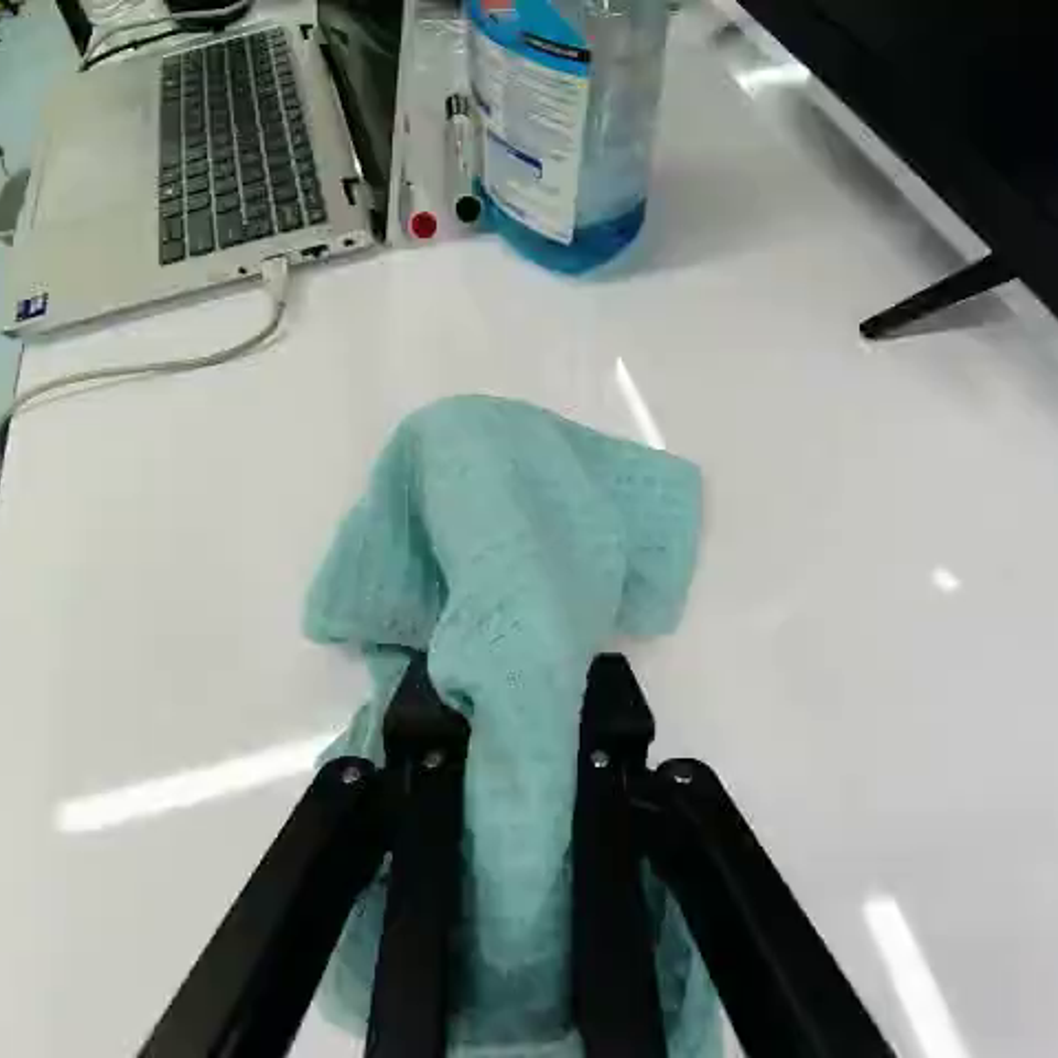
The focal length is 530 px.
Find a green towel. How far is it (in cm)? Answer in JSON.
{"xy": [516, 538], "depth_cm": 12.8}
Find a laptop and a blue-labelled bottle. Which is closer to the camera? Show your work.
Laptop: at (228, 153), depth ~ 35.1 cm
Blue-labelled bottle: at (565, 71), depth ~ 21.5 cm
Depths: 21.5 < 35.1
Closer to the camera: blue-labelled bottle
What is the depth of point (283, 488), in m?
0.25
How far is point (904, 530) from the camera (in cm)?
22.2
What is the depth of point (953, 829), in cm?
17.4
